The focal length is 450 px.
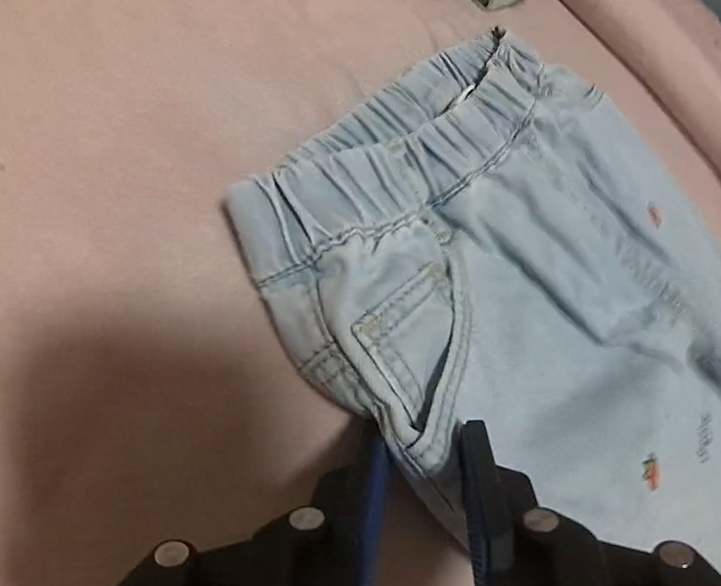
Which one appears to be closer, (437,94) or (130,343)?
(130,343)

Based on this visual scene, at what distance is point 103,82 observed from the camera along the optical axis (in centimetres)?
14.0

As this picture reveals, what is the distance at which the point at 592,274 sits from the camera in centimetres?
17.6

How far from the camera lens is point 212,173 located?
14.5 centimetres

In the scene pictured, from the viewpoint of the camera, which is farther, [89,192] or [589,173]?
[589,173]

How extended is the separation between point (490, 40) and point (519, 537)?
0.819 ft

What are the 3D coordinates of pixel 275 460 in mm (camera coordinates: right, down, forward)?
(-24, 46, 117)

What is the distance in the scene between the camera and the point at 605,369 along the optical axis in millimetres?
159

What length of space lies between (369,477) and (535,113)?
19.1 centimetres

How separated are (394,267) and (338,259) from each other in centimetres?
1.9

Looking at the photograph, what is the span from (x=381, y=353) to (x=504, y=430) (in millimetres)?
48

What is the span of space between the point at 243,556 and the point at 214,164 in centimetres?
12.3

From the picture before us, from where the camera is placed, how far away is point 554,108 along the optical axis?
0.213 m

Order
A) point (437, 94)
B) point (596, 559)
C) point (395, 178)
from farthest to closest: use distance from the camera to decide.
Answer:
point (437, 94), point (395, 178), point (596, 559)

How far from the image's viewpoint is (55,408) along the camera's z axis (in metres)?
0.097

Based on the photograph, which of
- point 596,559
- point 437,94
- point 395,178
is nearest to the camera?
point 596,559

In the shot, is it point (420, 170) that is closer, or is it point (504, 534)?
point (504, 534)

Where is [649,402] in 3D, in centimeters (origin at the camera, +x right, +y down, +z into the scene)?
(12.0, 4.5, 15.5)

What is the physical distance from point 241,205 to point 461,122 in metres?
0.101

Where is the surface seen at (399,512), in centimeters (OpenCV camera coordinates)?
(1.0, 6.6, 12.3)

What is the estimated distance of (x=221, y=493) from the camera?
107mm

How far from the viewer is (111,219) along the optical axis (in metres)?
0.124

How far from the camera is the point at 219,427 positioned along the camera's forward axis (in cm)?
11.4
